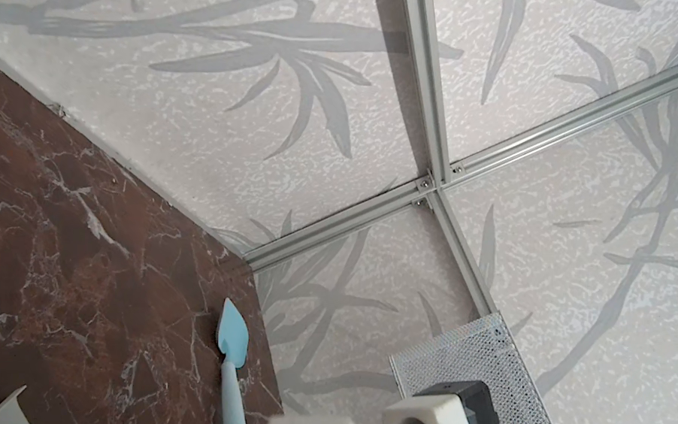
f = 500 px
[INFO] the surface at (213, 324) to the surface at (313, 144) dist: 28 cm
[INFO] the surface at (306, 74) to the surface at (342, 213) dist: 36 cm
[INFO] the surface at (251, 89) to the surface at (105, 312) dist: 30 cm
